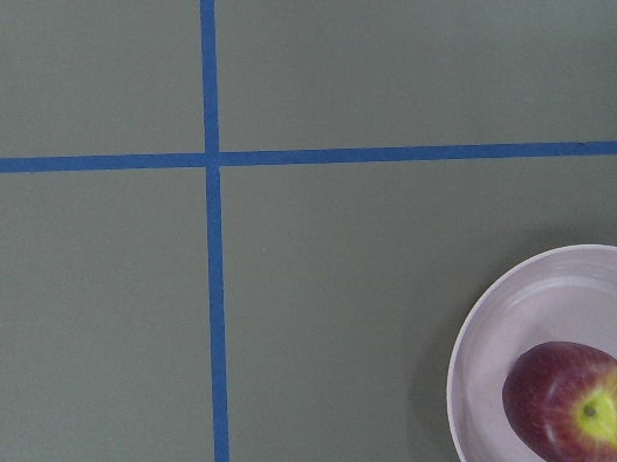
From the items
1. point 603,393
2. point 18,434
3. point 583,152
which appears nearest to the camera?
point 603,393

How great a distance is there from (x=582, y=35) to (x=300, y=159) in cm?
22.8

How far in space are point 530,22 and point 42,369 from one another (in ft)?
1.39

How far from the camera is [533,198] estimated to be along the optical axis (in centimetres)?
39.4

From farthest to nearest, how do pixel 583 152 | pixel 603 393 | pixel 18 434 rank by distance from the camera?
1. pixel 583 152
2. pixel 18 434
3. pixel 603 393

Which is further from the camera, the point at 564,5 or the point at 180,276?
the point at 564,5

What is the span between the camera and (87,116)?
0.37 m

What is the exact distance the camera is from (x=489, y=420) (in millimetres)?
382

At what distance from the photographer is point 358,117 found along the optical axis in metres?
0.39

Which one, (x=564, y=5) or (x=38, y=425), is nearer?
(x=38, y=425)

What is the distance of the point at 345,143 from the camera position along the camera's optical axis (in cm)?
38.5

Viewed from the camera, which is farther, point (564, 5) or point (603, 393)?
point (564, 5)

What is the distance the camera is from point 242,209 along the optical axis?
0.38 m

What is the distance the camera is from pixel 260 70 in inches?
15.05

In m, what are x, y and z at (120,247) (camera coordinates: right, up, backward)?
(-0.130, -0.011, -0.372)

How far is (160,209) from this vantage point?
1.230 ft

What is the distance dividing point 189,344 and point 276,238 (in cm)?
9.5

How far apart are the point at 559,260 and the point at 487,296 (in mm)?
57

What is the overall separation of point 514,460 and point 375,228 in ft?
0.61

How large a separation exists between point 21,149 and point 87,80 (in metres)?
0.07

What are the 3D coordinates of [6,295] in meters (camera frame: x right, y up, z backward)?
(-0.205, -0.044, -0.366)

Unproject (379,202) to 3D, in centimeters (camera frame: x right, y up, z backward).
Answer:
(5.1, 2.0, -38.6)

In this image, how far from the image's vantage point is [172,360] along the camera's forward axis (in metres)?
0.37
